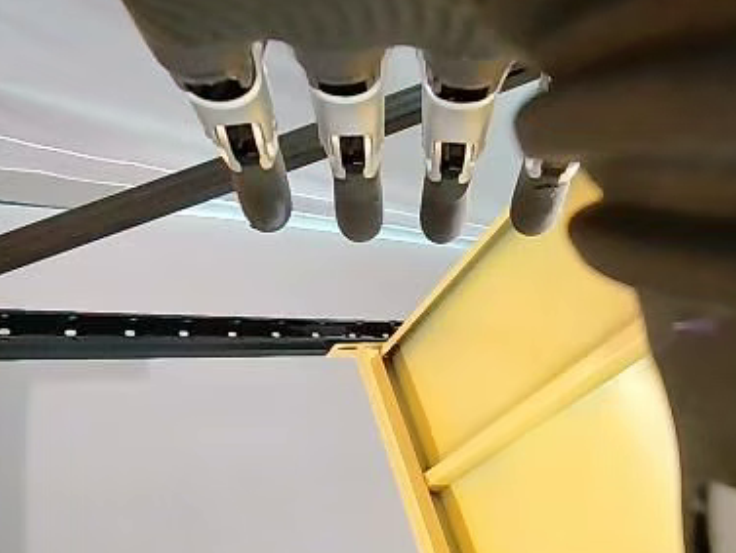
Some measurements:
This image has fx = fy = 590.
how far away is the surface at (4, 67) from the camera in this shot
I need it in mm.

Relative to the camera, the surface at (4, 67) sits at a depth of 1177 mm.

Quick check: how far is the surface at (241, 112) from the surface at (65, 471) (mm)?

The estimated distance from the surface at (65, 471) to the surface at (241, 112) is 830 mm.

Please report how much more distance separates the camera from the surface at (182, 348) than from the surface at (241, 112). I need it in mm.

The surface at (182, 348) sits deeper in the scene than the surface at (241, 112), by 569 mm.

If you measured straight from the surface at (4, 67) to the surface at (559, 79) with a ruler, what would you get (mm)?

distance from the surface at (4, 67) to the surface at (559, 79) is roughly 1352 mm

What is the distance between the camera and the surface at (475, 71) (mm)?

The estimated depth of the surface at (475, 71) from the camera is 112 mm.

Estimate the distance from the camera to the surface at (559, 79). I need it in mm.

The surface at (559, 79) is at a depth of 68 mm.

